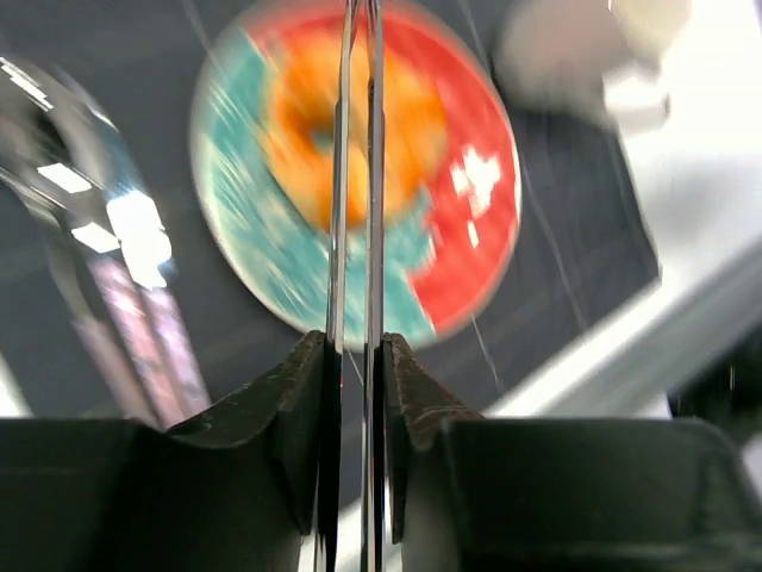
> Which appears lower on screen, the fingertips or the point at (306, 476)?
The point at (306, 476).
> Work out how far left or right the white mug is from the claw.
Right: 5.1 in.
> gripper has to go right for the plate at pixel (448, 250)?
Yes.
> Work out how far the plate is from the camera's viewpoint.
12.9 in.
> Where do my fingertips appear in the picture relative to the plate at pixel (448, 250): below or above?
Below.
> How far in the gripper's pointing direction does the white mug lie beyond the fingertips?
8.9 in.
